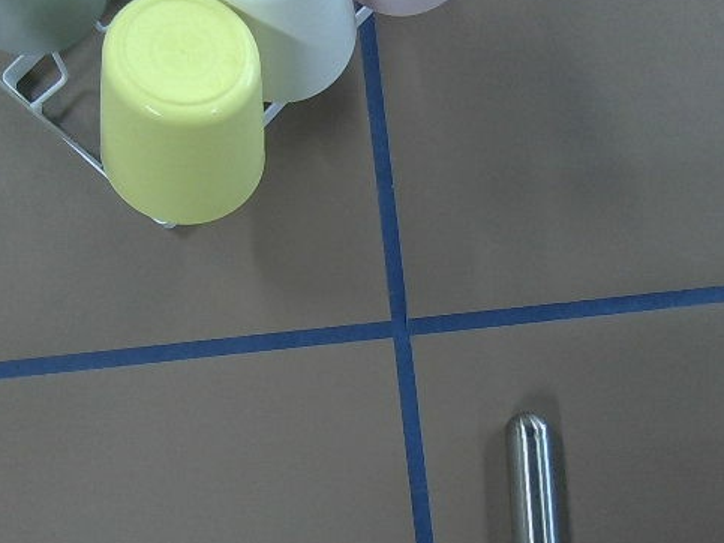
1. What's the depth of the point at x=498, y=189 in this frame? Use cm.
Relative to the camera, the point at x=498, y=189 sits at a depth of 41.5 cm.
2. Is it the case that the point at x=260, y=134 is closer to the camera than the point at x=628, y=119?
Yep
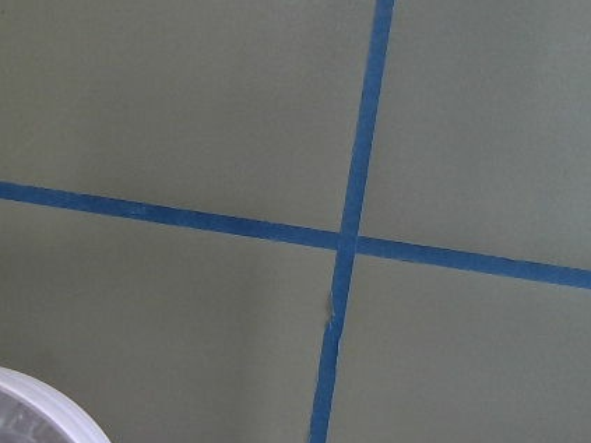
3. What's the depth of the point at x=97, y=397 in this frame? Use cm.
Relative to the camera, the point at x=97, y=397 sits at a depth of 36.8 cm.
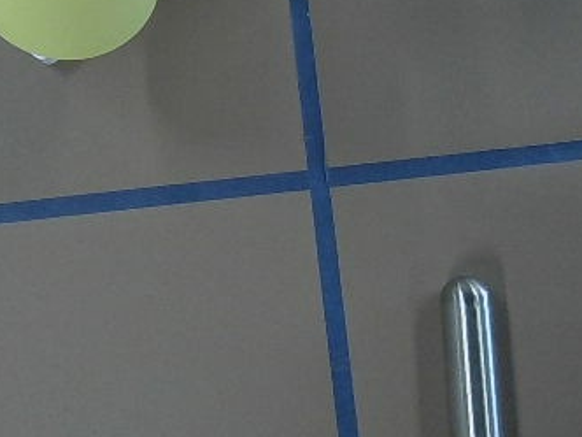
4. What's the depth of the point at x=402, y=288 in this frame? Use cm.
Relative to the camera, the point at x=402, y=288 sits at a depth of 40.8 cm.
